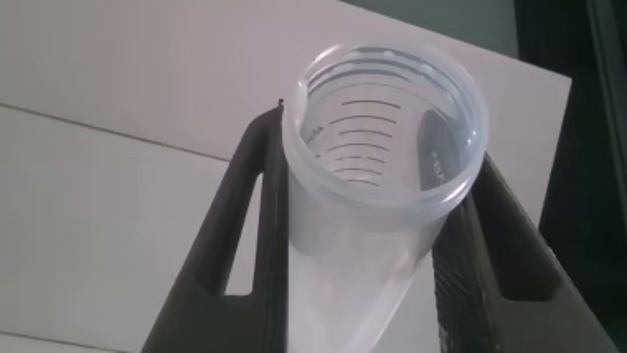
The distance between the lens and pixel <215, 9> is 111 cm.
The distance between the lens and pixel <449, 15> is 359 cm.
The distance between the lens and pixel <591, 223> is 307 cm.
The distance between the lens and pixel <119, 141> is 105 cm.
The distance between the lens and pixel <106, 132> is 105 cm.
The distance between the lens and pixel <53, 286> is 93 cm.
